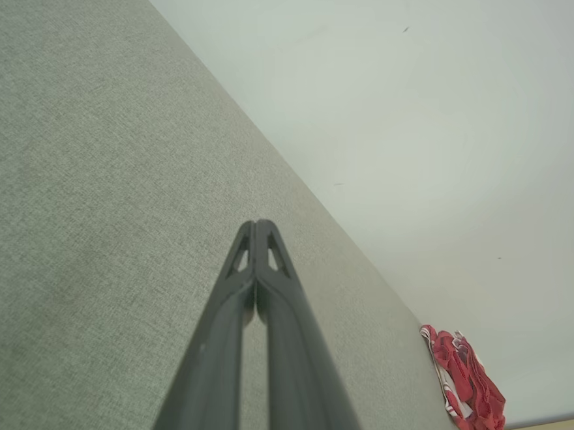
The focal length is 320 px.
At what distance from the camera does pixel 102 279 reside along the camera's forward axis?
7.06 inches

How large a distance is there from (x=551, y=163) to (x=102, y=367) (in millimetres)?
825

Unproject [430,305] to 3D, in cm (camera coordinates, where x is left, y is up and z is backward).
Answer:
(-38.2, -24.5, -88.6)

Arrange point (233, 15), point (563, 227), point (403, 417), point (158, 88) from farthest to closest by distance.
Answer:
1. point (563, 227)
2. point (233, 15)
3. point (403, 417)
4. point (158, 88)

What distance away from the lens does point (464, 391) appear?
1.956 ft

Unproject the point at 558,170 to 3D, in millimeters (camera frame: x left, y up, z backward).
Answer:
(-541, 89, -677)

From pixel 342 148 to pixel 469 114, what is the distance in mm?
233

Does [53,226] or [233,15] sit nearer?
[53,226]

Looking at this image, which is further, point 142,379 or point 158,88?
point 158,88

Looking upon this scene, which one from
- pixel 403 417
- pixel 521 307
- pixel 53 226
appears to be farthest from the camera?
pixel 521 307

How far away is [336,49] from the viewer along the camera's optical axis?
55.8cm

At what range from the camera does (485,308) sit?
35.05 inches

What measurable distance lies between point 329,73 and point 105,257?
20.30 inches

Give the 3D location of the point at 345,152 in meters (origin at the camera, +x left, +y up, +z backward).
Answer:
(-0.115, 0.127, -0.656)

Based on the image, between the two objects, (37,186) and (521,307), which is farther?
(521,307)

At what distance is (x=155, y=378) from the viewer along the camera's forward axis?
0.587 feet

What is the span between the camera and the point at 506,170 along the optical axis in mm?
677

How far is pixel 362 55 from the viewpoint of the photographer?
56.3 cm

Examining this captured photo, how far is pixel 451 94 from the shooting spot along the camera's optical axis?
1.966ft

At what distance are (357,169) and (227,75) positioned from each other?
31.6 centimetres

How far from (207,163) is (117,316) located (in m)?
0.192

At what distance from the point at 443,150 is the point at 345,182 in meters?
0.194

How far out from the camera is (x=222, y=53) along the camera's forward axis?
0.557 metres
